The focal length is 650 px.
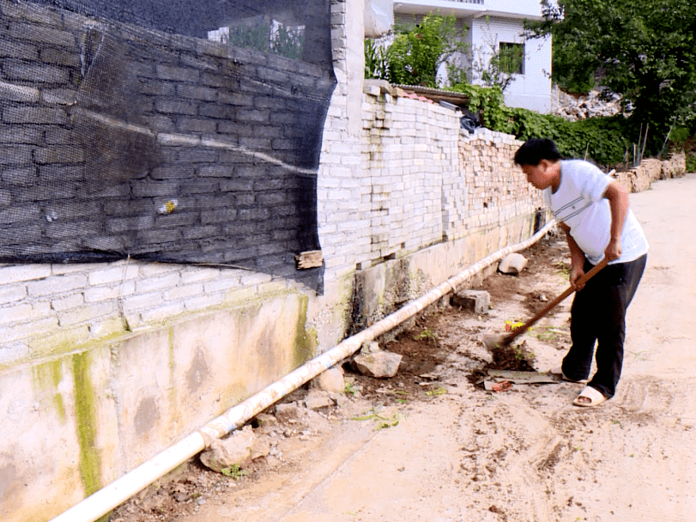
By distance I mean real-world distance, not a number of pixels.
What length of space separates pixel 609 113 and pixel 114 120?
27.8 m

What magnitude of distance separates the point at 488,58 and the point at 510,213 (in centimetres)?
1682

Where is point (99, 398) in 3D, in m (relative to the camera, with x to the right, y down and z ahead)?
(-1.05, 0.58, 2.78)

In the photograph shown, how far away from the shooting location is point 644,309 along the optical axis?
20.5 ft

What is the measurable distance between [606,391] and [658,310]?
9.02 feet

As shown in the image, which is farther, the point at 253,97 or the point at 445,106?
the point at 445,106

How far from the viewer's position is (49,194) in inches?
102

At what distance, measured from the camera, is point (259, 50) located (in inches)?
147

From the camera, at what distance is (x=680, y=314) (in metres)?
5.99

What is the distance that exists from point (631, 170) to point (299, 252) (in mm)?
15231

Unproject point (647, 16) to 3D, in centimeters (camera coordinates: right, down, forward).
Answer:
(930, -758, 1968)

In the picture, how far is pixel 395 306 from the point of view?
560 cm

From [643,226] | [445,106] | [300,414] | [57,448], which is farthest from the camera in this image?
[643,226]

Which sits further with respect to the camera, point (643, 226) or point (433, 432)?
point (643, 226)

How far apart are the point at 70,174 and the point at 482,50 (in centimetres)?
2380

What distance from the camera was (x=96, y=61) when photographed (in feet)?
8.90

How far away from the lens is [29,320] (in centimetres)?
255

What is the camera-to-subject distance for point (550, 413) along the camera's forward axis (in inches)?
151

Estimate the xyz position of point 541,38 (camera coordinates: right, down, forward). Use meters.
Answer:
(7.61, -8.78, 25.15)

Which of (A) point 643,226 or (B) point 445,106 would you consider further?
(A) point 643,226

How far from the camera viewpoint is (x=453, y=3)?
24131 mm

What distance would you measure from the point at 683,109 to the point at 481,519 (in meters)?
20.6

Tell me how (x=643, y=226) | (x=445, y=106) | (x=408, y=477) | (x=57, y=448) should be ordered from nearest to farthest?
(x=57, y=448) < (x=408, y=477) < (x=445, y=106) < (x=643, y=226)
